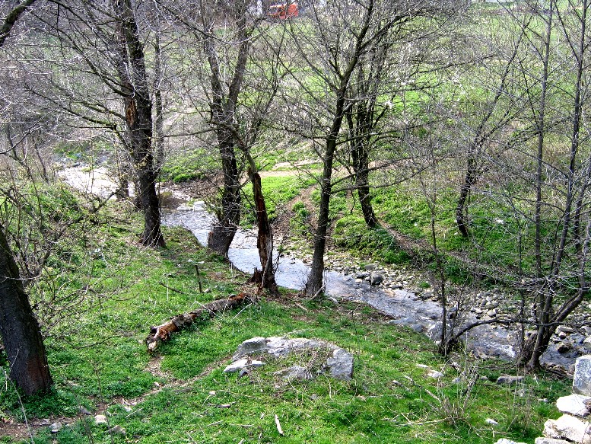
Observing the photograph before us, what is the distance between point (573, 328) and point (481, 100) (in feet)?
20.2

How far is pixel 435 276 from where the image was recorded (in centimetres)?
1463

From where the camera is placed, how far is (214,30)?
14053 mm

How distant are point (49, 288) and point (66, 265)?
9.76ft

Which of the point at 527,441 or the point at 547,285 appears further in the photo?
the point at 547,285

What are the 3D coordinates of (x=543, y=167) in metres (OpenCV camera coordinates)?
(4.91, -1.07, 11.13)

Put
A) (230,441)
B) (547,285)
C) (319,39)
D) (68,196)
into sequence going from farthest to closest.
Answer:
(68,196)
(319,39)
(547,285)
(230,441)

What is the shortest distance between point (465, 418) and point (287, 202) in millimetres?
13784

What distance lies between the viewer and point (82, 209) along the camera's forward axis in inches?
522

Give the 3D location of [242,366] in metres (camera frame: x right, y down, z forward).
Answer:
(-0.70, 1.89, 7.34)

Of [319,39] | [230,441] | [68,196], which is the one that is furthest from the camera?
[68,196]

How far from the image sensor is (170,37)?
1337 centimetres

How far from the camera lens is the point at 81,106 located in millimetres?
14949

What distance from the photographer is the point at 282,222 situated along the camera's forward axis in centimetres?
1905

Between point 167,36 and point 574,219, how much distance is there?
31.0 ft

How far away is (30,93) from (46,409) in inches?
359

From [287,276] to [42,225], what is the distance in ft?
25.9

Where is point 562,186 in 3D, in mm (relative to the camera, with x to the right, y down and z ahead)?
(4284, -574, 9011)

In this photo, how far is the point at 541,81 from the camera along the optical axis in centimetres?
888

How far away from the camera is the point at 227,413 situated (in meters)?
6.38

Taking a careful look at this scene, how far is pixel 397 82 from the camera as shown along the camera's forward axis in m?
12.3

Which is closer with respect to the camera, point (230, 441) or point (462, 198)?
point (230, 441)

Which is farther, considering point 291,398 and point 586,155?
point 586,155
